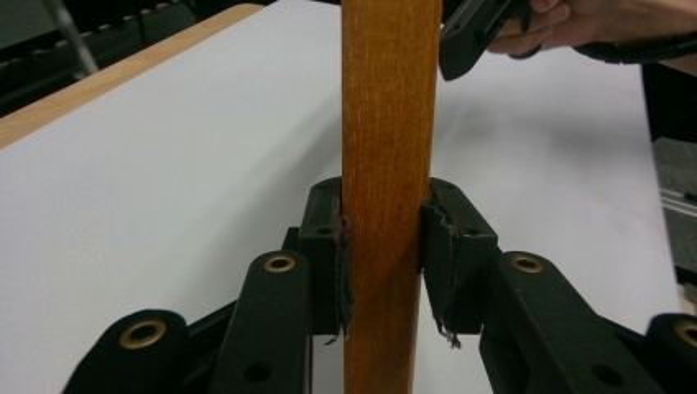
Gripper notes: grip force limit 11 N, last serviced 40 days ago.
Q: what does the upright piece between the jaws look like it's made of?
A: varnished wood
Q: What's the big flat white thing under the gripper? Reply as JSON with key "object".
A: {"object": "table top"}
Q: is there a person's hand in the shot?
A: Yes, a hand is visible at the top right.
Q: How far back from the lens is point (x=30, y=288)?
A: 20.9 centimeters
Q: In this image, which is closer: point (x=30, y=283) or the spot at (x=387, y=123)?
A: the spot at (x=387, y=123)
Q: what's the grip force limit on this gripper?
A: 11 N
